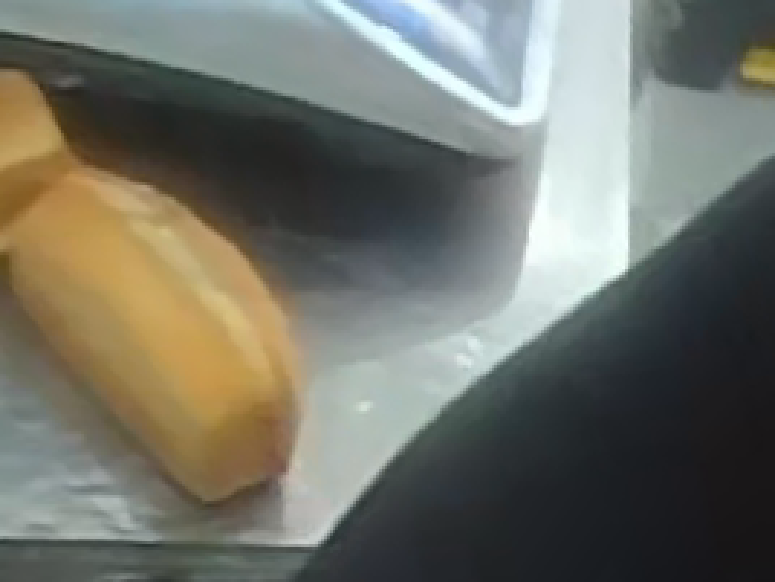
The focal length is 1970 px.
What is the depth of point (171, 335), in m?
0.541
